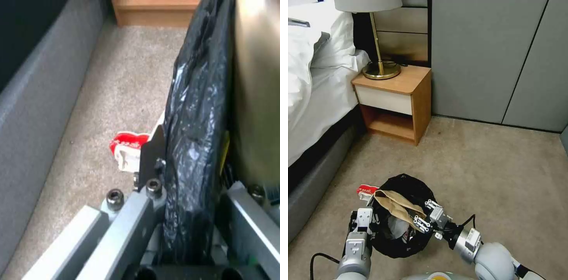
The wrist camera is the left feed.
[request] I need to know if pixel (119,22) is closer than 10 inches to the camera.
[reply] Nope.
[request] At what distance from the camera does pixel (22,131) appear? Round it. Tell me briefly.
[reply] Roughly 16 inches.
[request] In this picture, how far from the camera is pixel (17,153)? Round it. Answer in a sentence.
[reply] Pixel (17,153) sits about 16 inches away.
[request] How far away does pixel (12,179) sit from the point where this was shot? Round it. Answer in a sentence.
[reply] I'd estimate 16 inches.
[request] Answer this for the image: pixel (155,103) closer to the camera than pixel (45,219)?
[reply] Nope.
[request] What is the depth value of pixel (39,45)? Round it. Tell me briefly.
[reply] About 18 inches.
